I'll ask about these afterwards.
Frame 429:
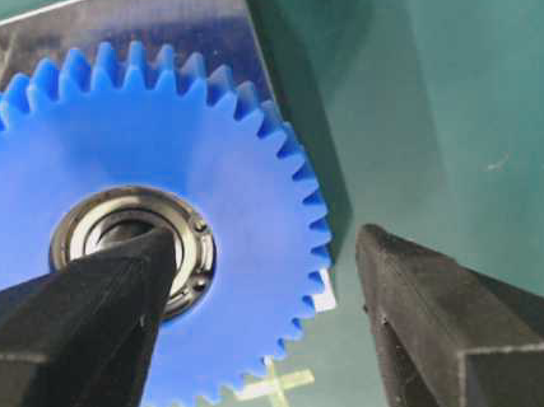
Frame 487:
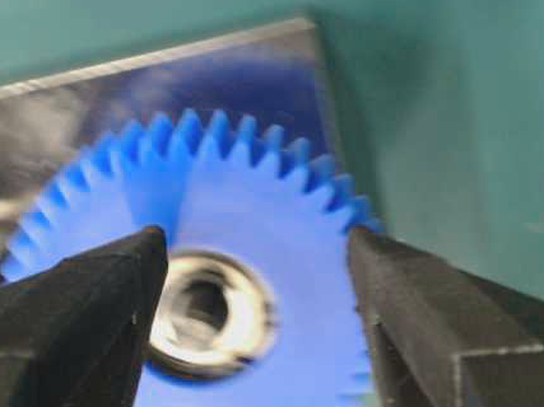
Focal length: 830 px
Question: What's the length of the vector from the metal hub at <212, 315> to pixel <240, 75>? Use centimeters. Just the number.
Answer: 6.9

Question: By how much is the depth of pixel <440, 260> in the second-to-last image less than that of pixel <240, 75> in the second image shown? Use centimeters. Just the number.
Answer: 8.4

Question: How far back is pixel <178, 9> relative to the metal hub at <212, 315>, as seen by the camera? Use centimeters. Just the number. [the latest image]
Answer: 5.6

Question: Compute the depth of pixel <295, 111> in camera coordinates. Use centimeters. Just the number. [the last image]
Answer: 21.4

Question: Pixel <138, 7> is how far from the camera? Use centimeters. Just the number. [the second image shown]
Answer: 22.6

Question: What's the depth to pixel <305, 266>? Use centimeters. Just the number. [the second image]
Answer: 16.4

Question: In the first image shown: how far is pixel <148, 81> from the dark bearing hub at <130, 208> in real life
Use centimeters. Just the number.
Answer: 2.4

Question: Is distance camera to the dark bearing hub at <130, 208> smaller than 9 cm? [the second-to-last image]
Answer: no

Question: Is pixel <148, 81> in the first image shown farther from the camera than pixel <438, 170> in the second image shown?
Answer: no

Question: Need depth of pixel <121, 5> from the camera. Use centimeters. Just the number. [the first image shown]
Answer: 20.5

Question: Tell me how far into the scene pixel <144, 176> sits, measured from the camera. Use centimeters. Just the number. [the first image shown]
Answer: 15.2

